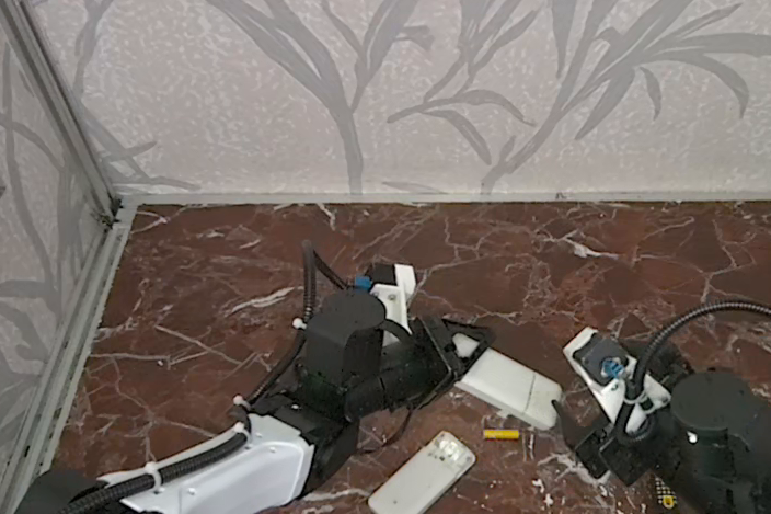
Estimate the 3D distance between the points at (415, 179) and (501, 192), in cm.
13.8
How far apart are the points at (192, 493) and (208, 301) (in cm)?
64.1
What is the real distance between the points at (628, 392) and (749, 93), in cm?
69.5
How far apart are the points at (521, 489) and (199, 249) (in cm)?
59.5
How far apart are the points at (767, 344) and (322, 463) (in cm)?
67.6
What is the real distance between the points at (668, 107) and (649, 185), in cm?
14.9
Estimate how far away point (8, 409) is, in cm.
103.7
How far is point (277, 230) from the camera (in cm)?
122.2
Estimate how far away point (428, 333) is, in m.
0.77
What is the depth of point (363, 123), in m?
1.19
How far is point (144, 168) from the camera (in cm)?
124.4
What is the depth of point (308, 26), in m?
1.06
